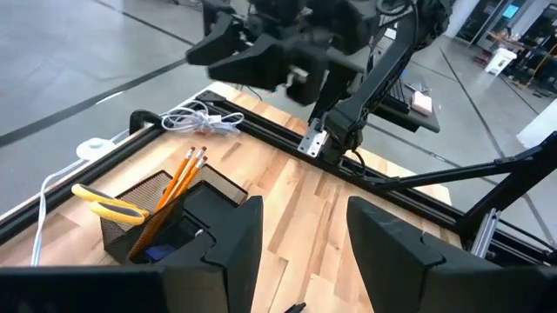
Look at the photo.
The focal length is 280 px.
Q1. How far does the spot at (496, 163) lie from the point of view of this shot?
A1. 55.8 cm.

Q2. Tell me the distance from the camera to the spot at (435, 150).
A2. 268.1 cm.

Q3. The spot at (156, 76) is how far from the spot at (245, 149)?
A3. 198.4 cm.

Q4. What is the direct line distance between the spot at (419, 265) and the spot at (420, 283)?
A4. 0.4 cm.

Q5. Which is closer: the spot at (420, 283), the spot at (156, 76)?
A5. The spot at (420, 283).

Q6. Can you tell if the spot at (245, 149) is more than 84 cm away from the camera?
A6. No.

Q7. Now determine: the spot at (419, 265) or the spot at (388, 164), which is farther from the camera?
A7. The spot at (388, 164).

